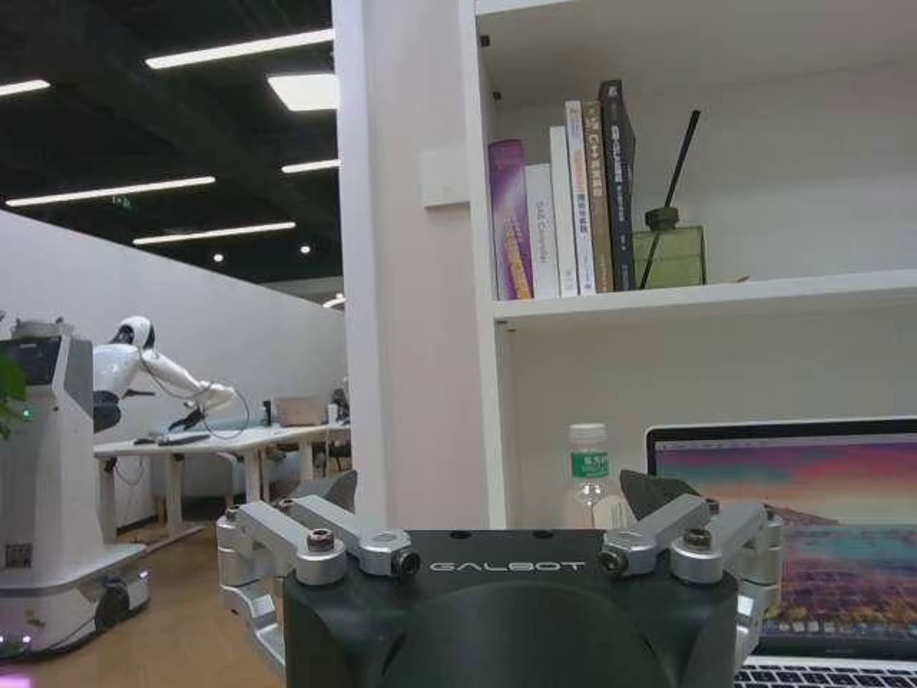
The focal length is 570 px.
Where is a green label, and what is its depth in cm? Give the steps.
Location: (591, 465)
Endpoints: (572, 465), (608, 465)
Apparent size = 608 - 572 = 36 px
Actual size ≈ 3.9 cm
Distance from the camera = focal length * actual size / apparent size = 570 * 3.9 / 36 = 61.8 cm
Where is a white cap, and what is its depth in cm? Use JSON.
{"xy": [591, 433], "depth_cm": 61.9}
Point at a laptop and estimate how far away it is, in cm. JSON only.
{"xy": [838, 479], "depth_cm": 45.1}
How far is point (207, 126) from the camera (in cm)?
534.1
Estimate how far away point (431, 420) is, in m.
0.88
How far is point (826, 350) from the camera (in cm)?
77.8
